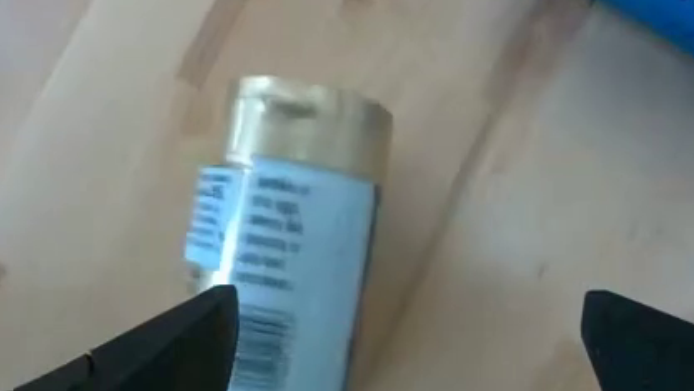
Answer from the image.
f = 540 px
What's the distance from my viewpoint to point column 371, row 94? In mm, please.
210
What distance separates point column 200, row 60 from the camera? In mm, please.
215
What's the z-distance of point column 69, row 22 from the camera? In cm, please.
21.9
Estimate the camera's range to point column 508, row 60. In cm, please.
20.8
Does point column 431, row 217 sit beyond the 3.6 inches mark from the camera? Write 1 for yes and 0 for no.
1
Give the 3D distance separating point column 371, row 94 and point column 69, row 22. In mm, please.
124
